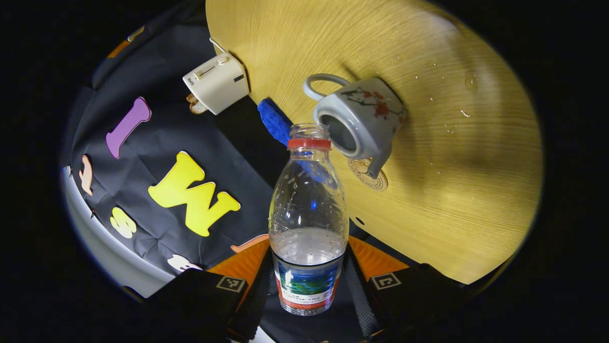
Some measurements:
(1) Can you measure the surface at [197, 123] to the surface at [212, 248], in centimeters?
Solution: 66.1 centimeters.
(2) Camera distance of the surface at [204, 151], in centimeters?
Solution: 52.1 centimeters.
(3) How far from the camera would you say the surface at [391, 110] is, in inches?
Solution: 4.5 inches.
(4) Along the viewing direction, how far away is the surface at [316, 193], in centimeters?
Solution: 9.6 centimeters.
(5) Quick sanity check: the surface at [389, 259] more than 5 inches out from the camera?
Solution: No.
